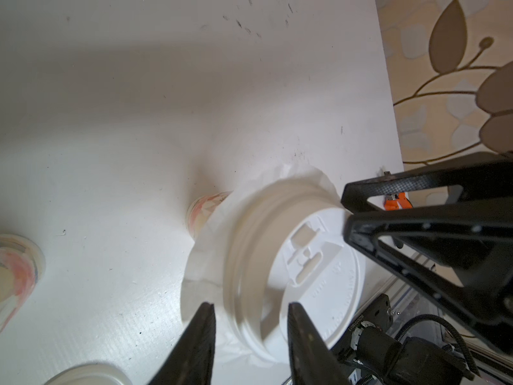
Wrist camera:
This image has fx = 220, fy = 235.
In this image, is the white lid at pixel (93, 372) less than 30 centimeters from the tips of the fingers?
Yes.
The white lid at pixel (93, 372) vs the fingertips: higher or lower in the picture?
Lower.
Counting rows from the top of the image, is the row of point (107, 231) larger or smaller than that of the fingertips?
Smaller.
